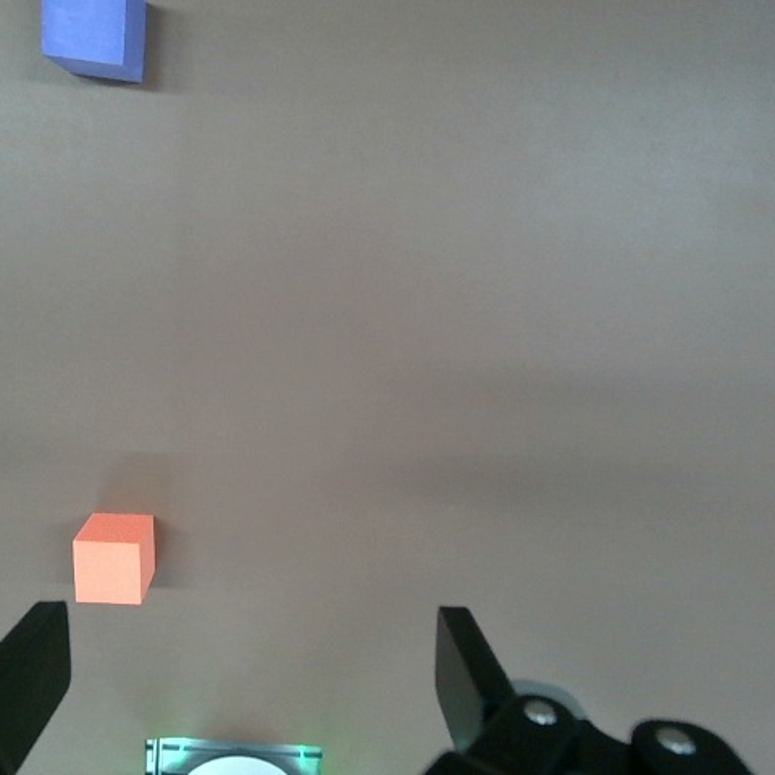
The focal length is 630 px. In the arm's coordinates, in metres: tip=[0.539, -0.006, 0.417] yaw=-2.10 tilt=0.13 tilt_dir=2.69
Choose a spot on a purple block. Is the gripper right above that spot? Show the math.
Purple block: at (94, 36)
Where the gripper would land: (278, 345)
Offset right in the picture ~ -0.126 m
Offset up in the picture ~ 0.240 m
Picture right, in the arm's axes = (cos(yaw), sin(yaw)) = (cos(-2.10), sin(-2.10)) = (-0.505, -0.863)
Picture up, in the arm's axes = (-sin(yaw), cos(yaw)) = (0.863, -0.505)
Move = offset right * picture right + offset up * picture up = -0.126 * (-0.505, -0.863) + 0.240 * (0.863, -0.505) = (0.271, -0.012) m
Goal = tip + move = (0.539, -0.006) + (0.271, -0.012) = (0.810, -0.018) m
Length of the move = sqrt(0.271**2 + (-0.012)**2) = 0.271 m
Lined up (within 0.02 m)? 0.271 >= 0.02, so no
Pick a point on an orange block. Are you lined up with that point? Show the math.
Orange block: at (113, 559)
Where the gripper would land: (278, 345)
Offset right in the picture ~ -0.150 m
Offset up in the picture ~ -0.183 m
Picture right, in the arm's axes = (cos(yaw), sin(yaw)) = (cos(-2.10), sin(-2.10)) = (-0.505, -0.863)
Picture up, in the arm's axes = (-sin(yaw), cos(yaw)) = (0.863, -0.505)
Move = offset right * picture right + offset up * picture up = -0.150 * (-0.505, -0.863) + (-0.183) * (0.863, -0.505) = (-0.082, 0.222) m
Goal = tip + move = (0.539, -0.006) + (-0.082, 0.222) = (0.457, 0.216) m
Length of the move = sqrt((-0.082)**2 + 0.222**2) = 0.237 m
Lined up (within 0.02 m)? 0.237 >= 0.02, so no
